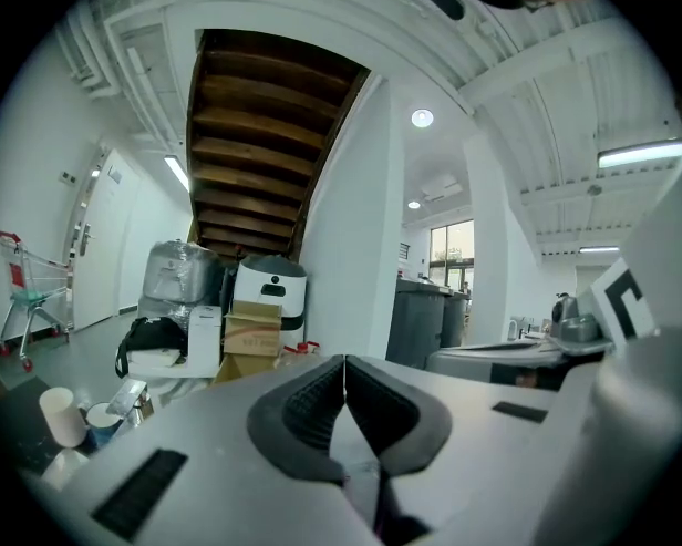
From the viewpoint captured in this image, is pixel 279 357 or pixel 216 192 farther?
pixel 216 192

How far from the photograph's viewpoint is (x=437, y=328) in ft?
3.19

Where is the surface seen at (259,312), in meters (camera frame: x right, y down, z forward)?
(-0.509, 0.249, 0.969)

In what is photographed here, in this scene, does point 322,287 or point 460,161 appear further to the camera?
point 460,161

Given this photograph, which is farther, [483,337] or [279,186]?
[279,186]

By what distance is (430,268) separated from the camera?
674.3 cm

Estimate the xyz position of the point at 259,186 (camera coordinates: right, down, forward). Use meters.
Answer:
(-0.811, -0.861, 1.464)

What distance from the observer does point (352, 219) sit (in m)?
0.91

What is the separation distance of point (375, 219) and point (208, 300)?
1.31 m

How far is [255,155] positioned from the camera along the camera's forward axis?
1.21m

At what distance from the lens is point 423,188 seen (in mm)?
5497

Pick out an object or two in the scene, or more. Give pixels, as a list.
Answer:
- towel [361,475]

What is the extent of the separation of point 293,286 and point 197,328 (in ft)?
2.18

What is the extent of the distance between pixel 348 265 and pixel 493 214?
43.12 inches

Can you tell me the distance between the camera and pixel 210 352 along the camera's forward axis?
2.265 feet

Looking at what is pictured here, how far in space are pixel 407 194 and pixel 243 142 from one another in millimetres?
6255

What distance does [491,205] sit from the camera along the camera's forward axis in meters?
0.90

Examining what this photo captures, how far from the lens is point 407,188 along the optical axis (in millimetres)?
5647
